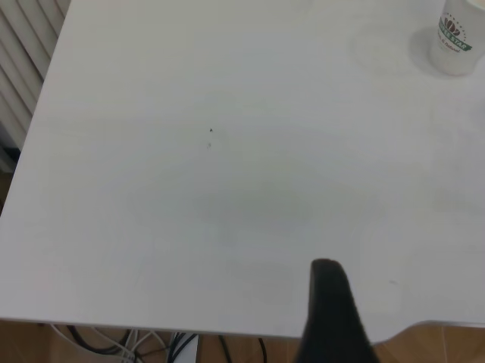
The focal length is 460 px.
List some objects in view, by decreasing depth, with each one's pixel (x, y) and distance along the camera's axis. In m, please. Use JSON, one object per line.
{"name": "black cable", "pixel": [114, 349], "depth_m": 1.371}
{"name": "white radiator", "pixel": [30, 29], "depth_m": 1.005}
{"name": "white paper cup", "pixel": [458, 44], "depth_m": 0.548}

